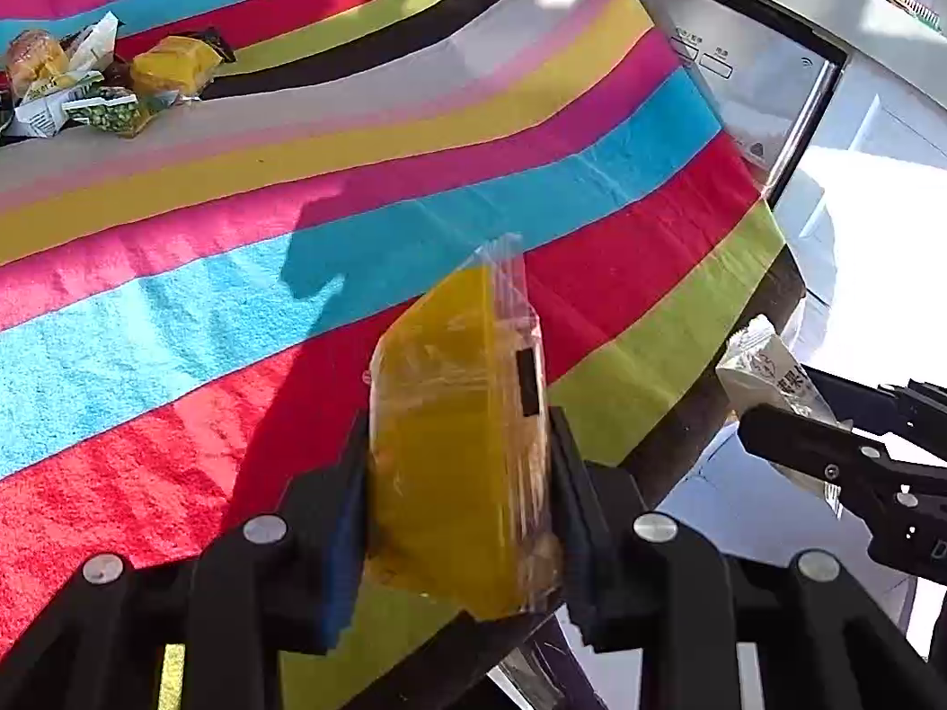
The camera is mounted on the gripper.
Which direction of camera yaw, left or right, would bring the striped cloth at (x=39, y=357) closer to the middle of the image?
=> Left
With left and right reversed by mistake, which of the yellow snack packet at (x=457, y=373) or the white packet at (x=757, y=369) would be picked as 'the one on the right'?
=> The yellow snack packet
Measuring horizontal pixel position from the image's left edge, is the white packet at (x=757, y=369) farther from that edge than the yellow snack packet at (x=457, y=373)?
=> Yes
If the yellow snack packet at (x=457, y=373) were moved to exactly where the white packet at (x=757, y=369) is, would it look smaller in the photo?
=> Yes
